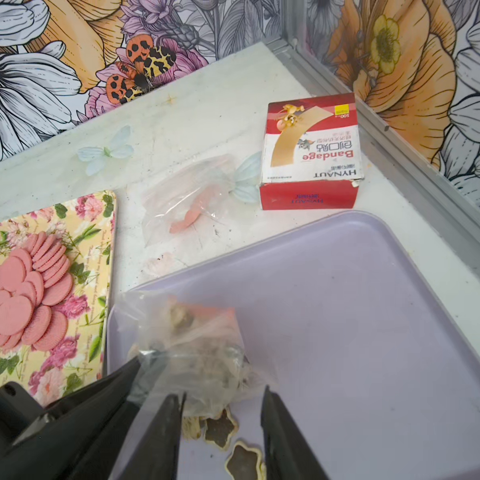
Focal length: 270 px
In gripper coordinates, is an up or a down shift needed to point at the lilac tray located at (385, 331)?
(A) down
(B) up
A
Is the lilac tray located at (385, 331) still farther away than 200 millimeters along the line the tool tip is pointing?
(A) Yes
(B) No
B
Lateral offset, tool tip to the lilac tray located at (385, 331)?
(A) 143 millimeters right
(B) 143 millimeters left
A
